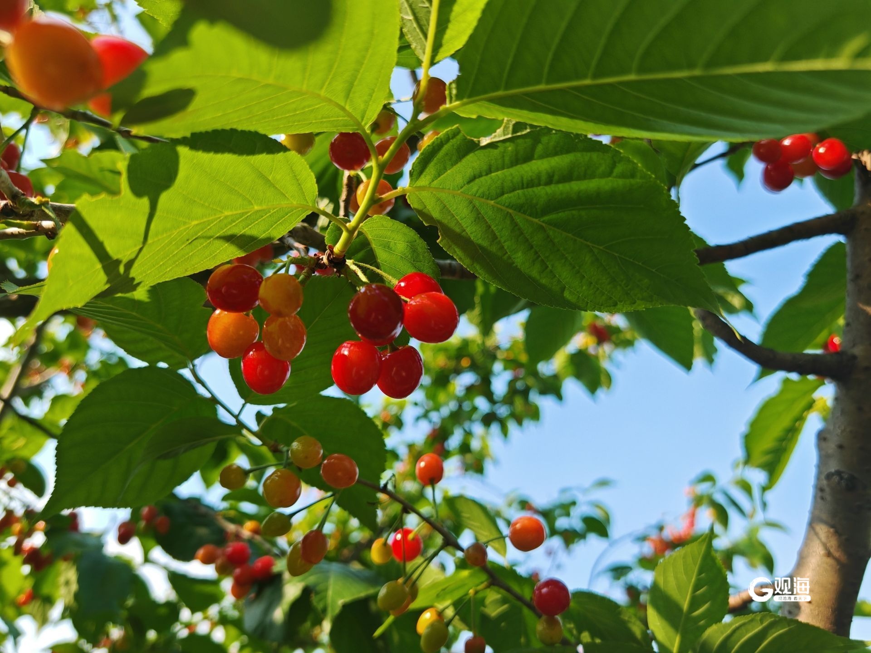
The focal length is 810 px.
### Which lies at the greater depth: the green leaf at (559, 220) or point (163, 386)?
point (163, 386)

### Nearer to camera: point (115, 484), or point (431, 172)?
point (431, 172)

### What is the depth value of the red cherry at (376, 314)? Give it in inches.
9.5 inches

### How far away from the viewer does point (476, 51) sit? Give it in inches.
8.3 inches

